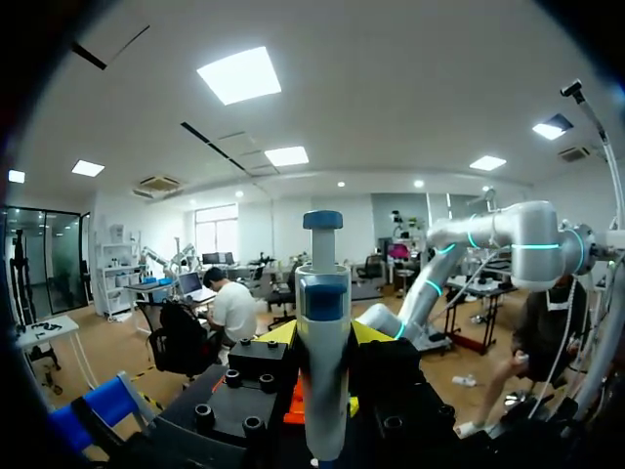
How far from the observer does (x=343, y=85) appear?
1.485 metres

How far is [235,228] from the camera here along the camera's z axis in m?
5.300

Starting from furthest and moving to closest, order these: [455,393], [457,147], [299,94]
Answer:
[457,147], [299,94], [455,393]

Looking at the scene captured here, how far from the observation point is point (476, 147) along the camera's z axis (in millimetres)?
2350

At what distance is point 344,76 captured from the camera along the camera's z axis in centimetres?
136.2

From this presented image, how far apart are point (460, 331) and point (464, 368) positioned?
36.77 inches

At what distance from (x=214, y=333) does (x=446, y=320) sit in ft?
8.221

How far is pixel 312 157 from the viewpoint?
320.6 centimetres

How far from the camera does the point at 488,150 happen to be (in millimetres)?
2370

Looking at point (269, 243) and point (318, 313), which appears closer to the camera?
point (318, 313)

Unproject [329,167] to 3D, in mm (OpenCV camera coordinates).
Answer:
(131, -1439, 3688)

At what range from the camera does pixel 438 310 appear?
10.123ft

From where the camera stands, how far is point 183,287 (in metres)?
1.822

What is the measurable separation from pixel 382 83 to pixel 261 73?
107.2 centimetres

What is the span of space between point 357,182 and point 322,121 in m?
2.315

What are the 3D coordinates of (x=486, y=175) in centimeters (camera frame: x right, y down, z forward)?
(381.9, -161.3, 350.4)

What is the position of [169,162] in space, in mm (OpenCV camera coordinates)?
(-2383, -1278, 2391)

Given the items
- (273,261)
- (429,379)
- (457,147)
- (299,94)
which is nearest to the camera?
(429,379)

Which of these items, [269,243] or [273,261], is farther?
[269,243]

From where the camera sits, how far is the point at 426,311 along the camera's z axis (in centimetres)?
54.4

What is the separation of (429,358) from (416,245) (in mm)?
1276

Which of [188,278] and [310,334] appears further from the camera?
[188,278]

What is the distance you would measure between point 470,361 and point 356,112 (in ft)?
9.579
